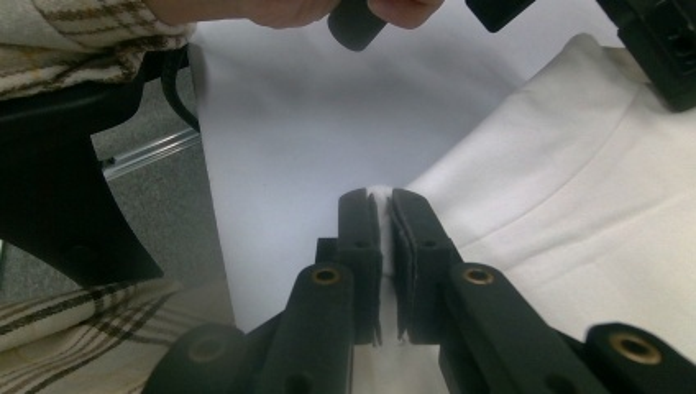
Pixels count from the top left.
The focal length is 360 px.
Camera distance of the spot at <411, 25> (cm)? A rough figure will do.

The camera is 16cm from the spot at <411, 25>.

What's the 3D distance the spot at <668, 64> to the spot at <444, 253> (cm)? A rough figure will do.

roughly 10cm

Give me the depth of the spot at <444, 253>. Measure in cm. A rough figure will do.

Roughly 7cm from the viewpoint.

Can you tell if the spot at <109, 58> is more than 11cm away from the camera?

Yes.

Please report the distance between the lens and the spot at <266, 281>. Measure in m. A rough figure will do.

That's 0.15m.

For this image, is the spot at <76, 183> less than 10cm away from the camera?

No.

